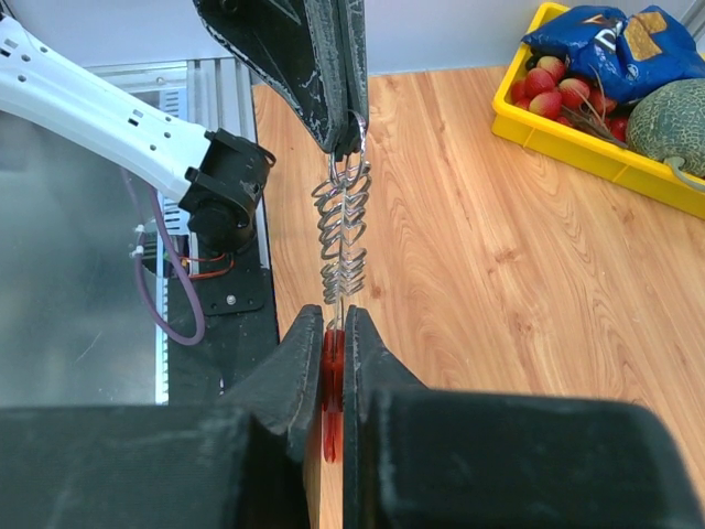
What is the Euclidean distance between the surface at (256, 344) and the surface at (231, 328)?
About 3.2cm
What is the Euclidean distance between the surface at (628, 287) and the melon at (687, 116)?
About 20.4cm
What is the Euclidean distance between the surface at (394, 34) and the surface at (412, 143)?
About 18.7cm
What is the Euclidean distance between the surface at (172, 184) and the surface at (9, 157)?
About 33.9cm
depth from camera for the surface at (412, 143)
About 65.2cm
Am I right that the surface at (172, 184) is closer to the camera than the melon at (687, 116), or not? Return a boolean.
True
